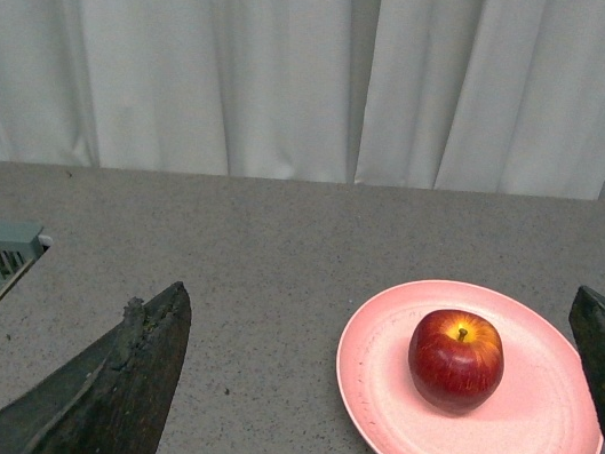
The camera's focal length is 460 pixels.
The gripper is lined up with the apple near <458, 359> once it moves 8.7 centimetres to the right and 20.7 centimetres down.
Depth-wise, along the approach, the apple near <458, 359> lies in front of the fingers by 17.3 centimetres.
